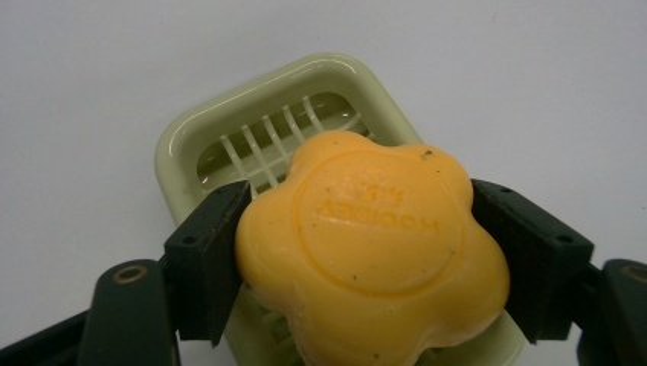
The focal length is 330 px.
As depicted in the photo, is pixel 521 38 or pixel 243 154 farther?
pixel 521 38

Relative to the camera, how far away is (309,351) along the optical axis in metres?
0.064

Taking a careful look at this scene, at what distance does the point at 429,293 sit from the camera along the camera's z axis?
63 mm

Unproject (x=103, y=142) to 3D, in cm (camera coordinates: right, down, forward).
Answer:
(-9.5, -1.7, 14.2)

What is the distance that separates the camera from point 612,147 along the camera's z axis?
0.150 m

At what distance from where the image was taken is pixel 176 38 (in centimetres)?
15.9

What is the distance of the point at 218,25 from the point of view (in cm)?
16.3

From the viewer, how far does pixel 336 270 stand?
2.47 inches

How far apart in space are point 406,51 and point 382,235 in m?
0.127

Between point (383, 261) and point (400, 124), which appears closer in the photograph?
point (383, 261)

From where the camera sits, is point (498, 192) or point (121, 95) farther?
point (121, 95)

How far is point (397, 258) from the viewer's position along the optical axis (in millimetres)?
63

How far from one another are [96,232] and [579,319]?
156 mm

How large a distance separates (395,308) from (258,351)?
53 millimetres

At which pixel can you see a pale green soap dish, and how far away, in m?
[183,141], 0.112 m

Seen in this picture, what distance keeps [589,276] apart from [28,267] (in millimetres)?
177

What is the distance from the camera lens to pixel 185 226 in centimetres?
7.1

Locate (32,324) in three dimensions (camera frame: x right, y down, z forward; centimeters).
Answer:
(-10.6, 5.2, 12.0)
